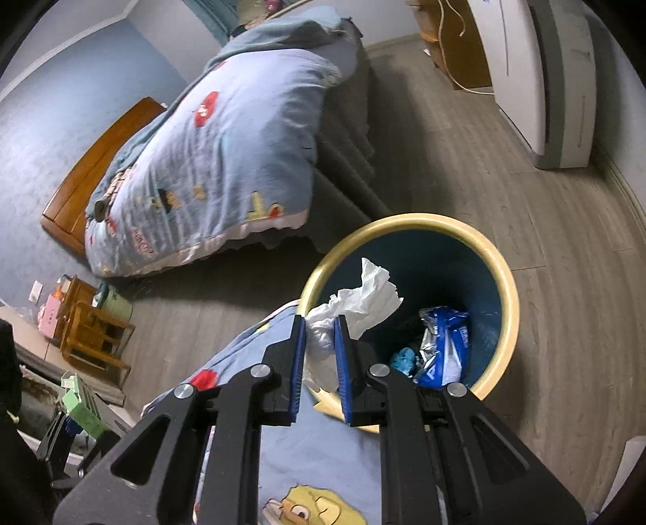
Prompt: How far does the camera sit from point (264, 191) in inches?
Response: approximately 11.5in

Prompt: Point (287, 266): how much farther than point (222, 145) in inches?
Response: approximately 17.1in

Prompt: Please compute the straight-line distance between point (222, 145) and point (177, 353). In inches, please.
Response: approximately 33.9in

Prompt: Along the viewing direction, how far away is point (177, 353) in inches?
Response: approximately 33.0in

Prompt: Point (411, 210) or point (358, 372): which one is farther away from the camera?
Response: point (411, 210)

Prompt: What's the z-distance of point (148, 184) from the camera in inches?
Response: approximately 21.5in

